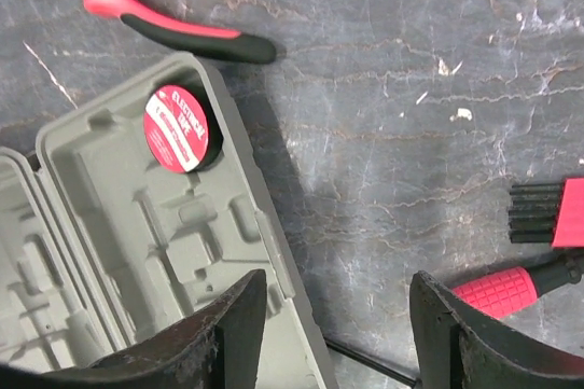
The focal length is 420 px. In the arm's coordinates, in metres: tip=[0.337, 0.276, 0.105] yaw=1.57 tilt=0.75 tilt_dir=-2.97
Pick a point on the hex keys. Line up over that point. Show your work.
Hex keys: at (571, 210)
Where the gripper would land: (363, 237)
Offset right in the image ≈ 0.106 m
Offset up in the image ≈ 0.017 m
Image right, in the arm's axes = (cos(yaw), sin(yaw)) = (cos(1.57), sin(1.57)) = (0.001, 1.000)
Image up, in the arm's axes = (-sin(yaw), cos(yaw)) = (-1.000, 0.001)
Move = offset right × image right + offset up × image up = 0.106 × (0.001, 1.000) + 0.017 × (-1.000, 0.001) = (-0.017, 0.106) m
Target = tip + move = (0.337, 0.276) + (-0.017, 0.106) = (0.320, 0.382) m
Length of the move = √((-0.017)² + 0.106²) = 0.107 m
Lined up already (within 0.02 m)? 0.107 ≥ 0.02, so no
